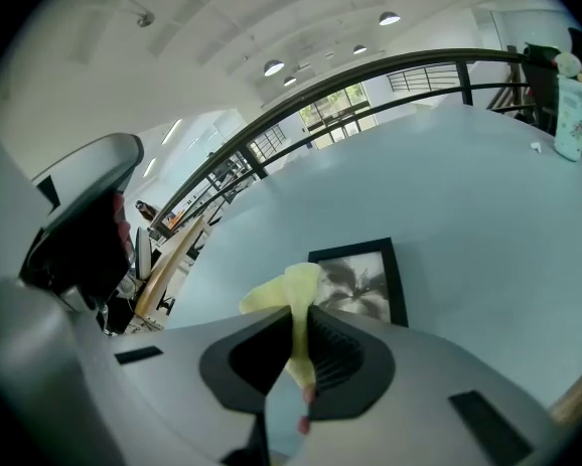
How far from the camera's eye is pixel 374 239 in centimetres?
19.1

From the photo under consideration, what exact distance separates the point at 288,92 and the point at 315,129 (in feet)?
7.147

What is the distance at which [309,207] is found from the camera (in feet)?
1.084

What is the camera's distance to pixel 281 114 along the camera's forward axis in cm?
67.2

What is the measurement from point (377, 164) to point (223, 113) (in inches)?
218.88

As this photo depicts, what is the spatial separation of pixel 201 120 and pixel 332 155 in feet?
17.833

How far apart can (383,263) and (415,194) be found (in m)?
0.142

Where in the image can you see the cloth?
(287, 286)

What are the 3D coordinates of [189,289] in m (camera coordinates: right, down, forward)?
(-0.301, 0.168, 0.388)

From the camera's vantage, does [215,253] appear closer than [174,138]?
Yes

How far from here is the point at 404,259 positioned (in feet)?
0.492

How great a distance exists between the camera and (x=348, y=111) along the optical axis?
17.811 feet

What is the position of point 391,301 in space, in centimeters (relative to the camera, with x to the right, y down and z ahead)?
(9.9, 7.0, 12.5)

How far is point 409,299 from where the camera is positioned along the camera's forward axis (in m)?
0.121

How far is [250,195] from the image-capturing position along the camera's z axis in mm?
657

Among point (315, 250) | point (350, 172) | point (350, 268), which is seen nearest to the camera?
point (350, 268)

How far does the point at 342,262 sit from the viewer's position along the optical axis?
0.616 feet

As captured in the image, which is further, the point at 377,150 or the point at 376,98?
the point at 376,98
